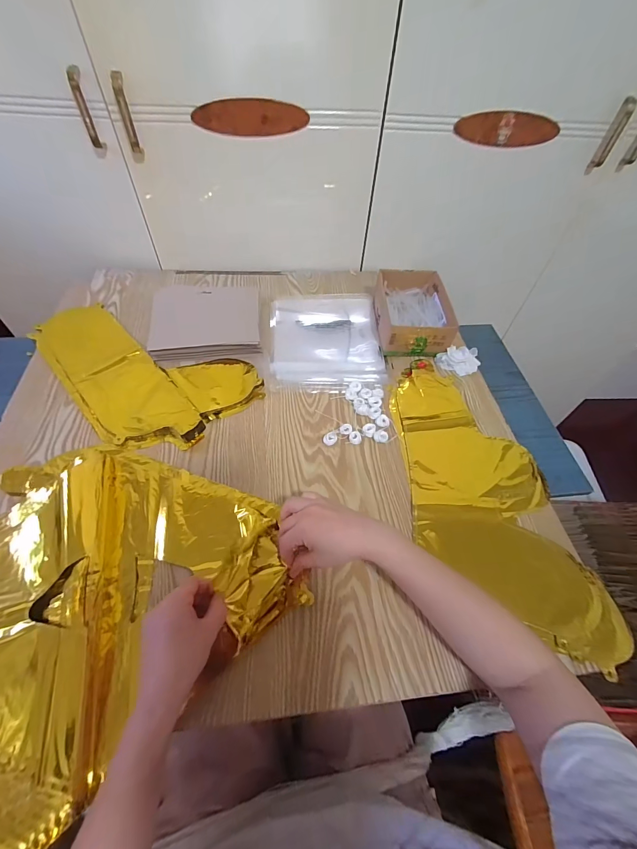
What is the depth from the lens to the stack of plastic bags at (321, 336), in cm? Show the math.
Edge pixels: (270, 366), (386, 366)
Real size across the line of sight: about 22.8 cm
Size in the image = 386 - 270 = 116 px
Focal length: about 350 px
Depth = focal length * real size / size in the image = 350 * 22.8 / 116 = 68.8 cm
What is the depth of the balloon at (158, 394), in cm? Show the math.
Edge pixels: (36, 330), (242, 409)
Real size across the line of sight: about 38.1 cm
Size in the image = sqrt((242 - 36)^2 + (409 - 330)^2) = 221 px
Depth = focal length * real size / size in the image = 350 * 38.1 / 221 = 60.3 cm
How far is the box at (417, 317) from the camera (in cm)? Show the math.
Edge pixels: (416, 270), (416, 356)
Real size across the line of sight: about 16.6 cm
Size in the image = 356 - 270 = 86 px
Depth = focal length * real size / size in the image = 350 * 16.6 / 86 = 67.6 cm
